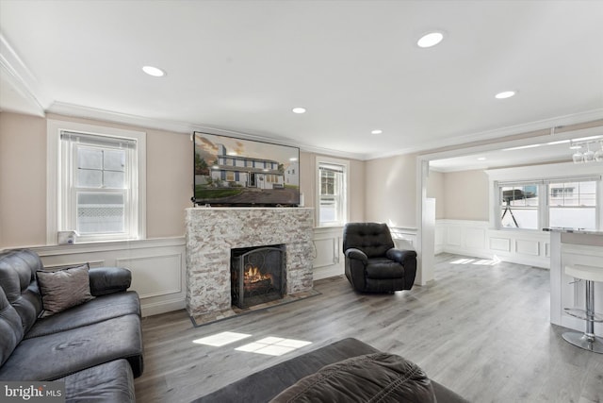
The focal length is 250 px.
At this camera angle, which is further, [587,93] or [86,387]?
[587,93]

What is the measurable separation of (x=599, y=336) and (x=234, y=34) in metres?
4.51

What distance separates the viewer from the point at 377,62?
1.93m

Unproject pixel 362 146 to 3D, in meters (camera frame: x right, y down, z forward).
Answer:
(1.13, -1.02, 4.71)

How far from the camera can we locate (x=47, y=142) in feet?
8.92

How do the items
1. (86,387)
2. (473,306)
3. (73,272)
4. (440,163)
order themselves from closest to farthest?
(86,387)
(73,272)
(473,306)
(440,163)

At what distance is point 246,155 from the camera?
12.2 ft

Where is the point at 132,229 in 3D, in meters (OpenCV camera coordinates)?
(-2.14, 0.36, 3.20)

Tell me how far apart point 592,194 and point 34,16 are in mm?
8391

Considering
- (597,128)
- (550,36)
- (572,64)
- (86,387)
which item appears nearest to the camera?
(86,387)

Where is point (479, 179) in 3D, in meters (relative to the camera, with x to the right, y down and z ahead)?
(4.67, -0.57, 6.66)

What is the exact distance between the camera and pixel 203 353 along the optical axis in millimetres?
2404

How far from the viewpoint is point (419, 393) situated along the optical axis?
668mm

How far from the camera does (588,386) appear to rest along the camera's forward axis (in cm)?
197

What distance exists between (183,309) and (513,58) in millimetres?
4344

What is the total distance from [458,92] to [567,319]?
2.90 meters

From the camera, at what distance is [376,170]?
207 inches

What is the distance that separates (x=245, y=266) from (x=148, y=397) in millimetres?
1835

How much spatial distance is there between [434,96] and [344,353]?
8.01ft

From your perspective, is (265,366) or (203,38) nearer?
(203,38)

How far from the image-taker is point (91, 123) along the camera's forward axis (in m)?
2.95

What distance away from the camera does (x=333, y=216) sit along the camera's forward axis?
5.17m

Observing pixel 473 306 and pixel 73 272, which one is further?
pixel 473 306
